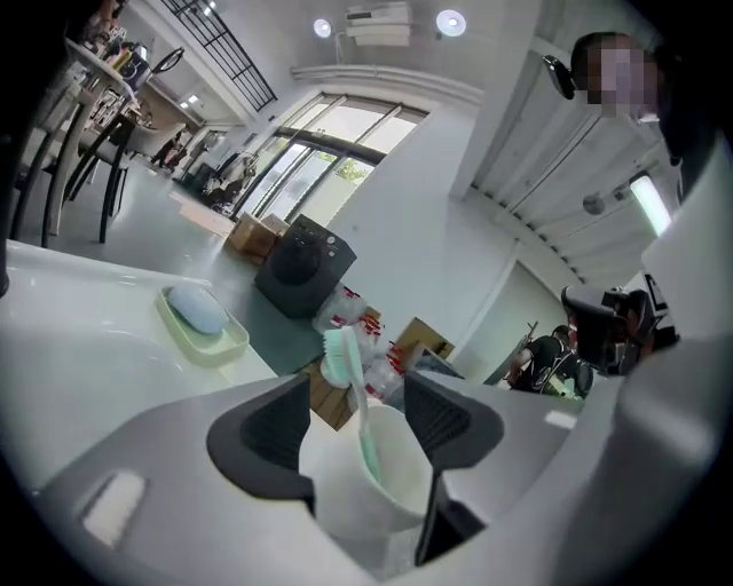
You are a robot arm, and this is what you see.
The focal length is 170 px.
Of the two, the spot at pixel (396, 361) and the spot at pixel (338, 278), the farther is the spot at pixel (338, 278).
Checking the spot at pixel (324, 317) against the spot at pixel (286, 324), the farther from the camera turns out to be the spot at pixel (324, 317).
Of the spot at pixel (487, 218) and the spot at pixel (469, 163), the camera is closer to the spot at pixel (469, 163).
